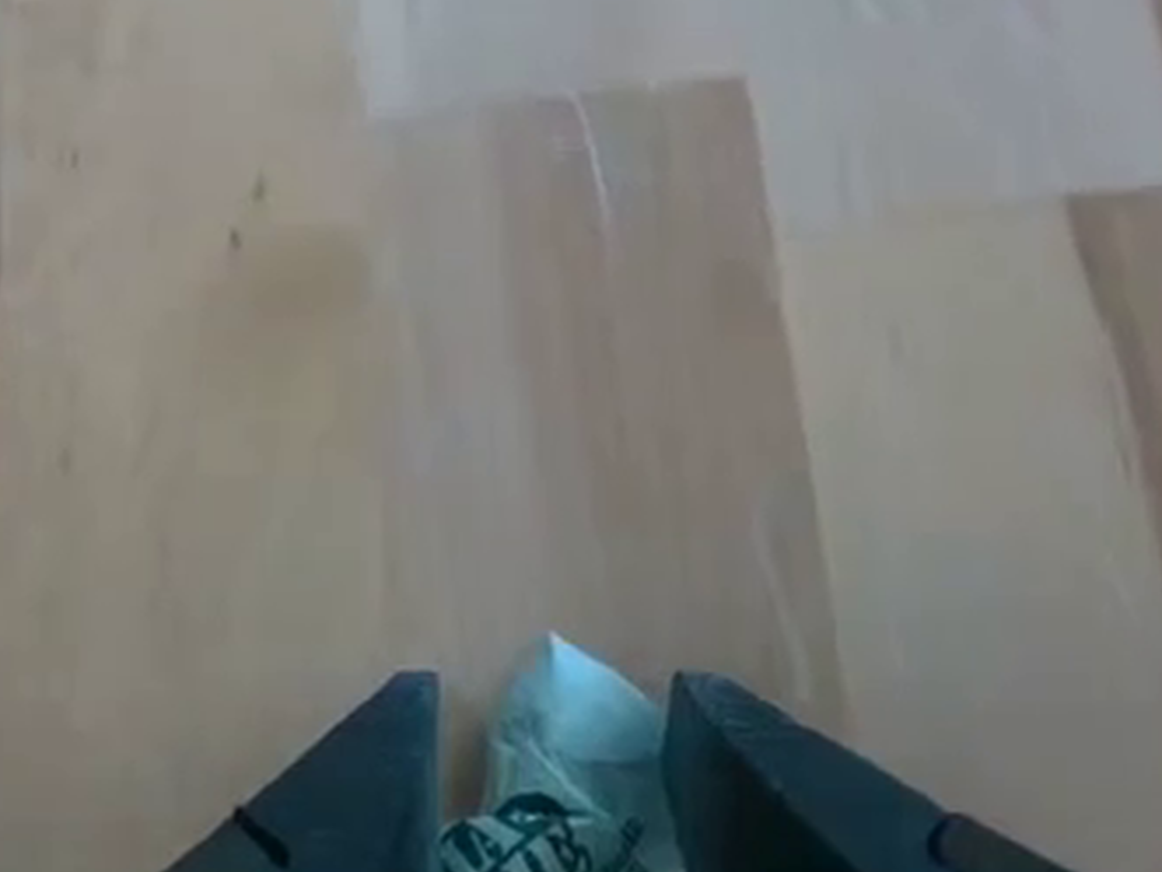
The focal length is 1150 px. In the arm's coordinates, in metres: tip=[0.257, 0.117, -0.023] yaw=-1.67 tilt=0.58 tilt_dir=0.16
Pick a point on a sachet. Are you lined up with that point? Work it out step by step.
Sachet: at (561, 688)
Where the gripper would land: (582, 733)
Gap right in the image ≈ 0.000 m
Gap up in the image ≈ 0.004 m
Image right, in the arm's axes = (cos(yaw), sin(yaw)) = (cos(-1.67), sin(-1.67)) = (-0.099, -0.995)
Image up, in the arm's axes = (-sin(yaw), cos(yaw)) = (0.995, -0.099)
Move = gap right × image right + gap up × image up = 0.000 × (-0.099, -0.995) + 0.004 × (0.995, -0.099) = (0.004, 0.000) m
New position = tip + move = (0.257, 0.117) + (0.004, 0.000) = (0.261, 0.117) m
Distance to move = √(0.004² + 0.000²) = 0.004 m
Lined up (within 0.02 m)? 0.004 < 0.02, so yes
